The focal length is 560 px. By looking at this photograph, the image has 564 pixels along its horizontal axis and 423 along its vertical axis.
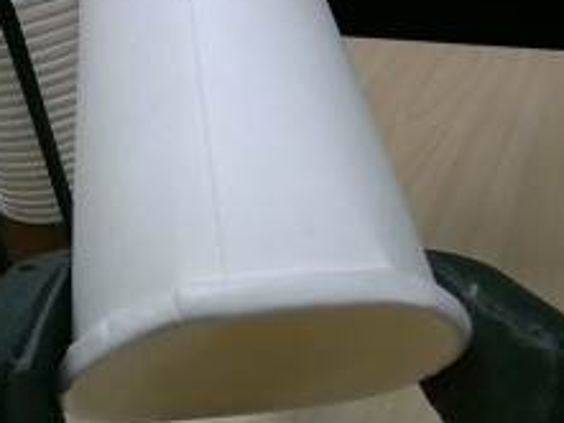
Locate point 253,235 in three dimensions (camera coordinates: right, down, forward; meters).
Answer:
(-0.003, 0.003, 0.063)

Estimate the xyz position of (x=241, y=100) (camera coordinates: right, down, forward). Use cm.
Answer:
(-0.5, -1.4, 7.2)

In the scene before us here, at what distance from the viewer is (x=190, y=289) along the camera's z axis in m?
0.059

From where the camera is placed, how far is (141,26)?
0.079 meters

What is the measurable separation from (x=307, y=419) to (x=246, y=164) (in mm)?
131

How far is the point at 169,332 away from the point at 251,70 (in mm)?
36

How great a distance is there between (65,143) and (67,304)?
165 mm

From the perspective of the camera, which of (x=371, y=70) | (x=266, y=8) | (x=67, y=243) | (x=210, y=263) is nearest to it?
(x=210, y=263)

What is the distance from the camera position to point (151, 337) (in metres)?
0.060

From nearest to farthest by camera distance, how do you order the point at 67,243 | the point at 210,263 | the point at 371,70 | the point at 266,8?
the point at 210,263
the point at 266,8
the point at 67,243
the point at 371,70

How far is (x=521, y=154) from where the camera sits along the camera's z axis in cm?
30.9

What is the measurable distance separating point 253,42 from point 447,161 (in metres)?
0.244

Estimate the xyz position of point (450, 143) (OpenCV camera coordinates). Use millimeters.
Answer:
(90, -36, 320)

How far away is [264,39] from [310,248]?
32mm

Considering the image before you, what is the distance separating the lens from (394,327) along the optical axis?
70 mm

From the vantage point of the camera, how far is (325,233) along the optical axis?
0.065m

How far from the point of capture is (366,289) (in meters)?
0.063

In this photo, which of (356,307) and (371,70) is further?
(371,70)

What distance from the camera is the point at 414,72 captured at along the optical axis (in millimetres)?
404

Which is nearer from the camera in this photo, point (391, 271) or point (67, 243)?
point (391, 271)

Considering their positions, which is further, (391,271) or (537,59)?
(537,59)

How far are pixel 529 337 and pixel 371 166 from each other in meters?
0.029

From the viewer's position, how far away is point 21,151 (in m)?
0.223
